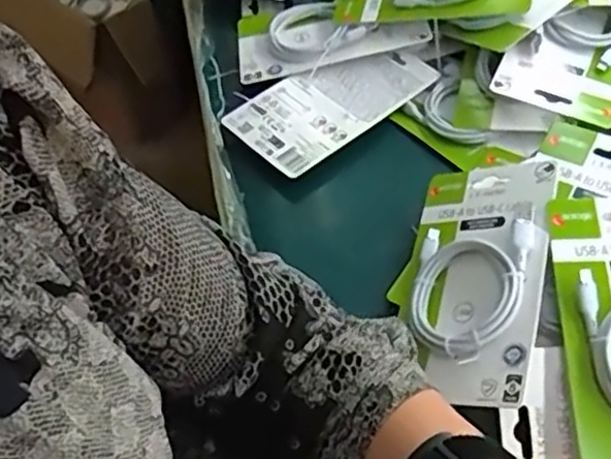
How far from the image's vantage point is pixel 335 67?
0.65 meters

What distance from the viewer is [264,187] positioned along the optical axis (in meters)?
0.59

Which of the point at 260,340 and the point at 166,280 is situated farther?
the point at 260,340

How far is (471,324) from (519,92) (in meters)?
0.23

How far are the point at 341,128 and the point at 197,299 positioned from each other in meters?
0.30

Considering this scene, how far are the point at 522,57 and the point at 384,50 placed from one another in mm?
132

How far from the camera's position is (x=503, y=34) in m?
0.60

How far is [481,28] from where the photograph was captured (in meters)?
0.61

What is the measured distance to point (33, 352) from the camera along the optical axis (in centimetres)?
23.6

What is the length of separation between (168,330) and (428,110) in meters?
0.36

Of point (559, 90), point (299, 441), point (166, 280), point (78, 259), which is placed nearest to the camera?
point (78, 259)

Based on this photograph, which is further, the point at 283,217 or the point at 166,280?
the point at 283,217

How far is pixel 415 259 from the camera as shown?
50.1cm

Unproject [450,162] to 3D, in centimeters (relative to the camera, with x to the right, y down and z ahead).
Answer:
(12.3, -5.6, 58.9)

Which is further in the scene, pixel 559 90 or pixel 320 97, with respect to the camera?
pixel 320 97

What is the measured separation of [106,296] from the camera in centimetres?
29.9

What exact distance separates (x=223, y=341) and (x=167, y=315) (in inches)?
1.62

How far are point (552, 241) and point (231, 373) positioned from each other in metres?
0.22

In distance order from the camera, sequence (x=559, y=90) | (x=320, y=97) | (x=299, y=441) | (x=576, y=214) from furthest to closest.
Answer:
(x=320, y=97), (x=559, y=90), (x=576, y=214), (x=299, y=441)

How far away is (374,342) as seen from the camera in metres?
0.36

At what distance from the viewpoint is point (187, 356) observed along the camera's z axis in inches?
13.73

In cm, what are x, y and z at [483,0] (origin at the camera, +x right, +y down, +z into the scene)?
(15.7, -20.2, 61.2)

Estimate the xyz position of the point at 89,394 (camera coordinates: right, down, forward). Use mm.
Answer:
(-77, 59, 251)
